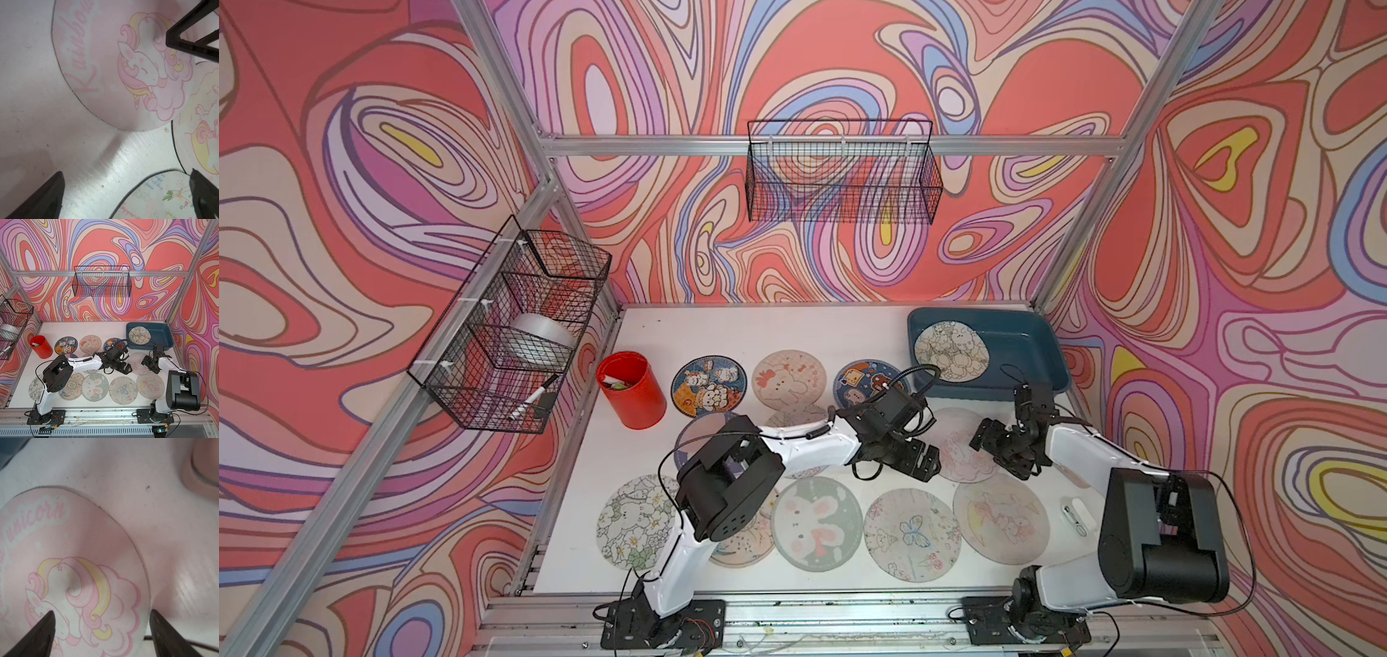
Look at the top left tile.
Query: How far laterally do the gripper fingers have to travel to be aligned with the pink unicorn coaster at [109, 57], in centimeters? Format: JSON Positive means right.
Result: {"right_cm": -1.6}
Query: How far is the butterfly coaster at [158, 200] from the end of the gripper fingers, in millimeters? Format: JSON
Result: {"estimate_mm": 86}
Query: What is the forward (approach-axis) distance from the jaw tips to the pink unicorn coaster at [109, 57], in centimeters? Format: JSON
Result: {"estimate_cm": 8.1}
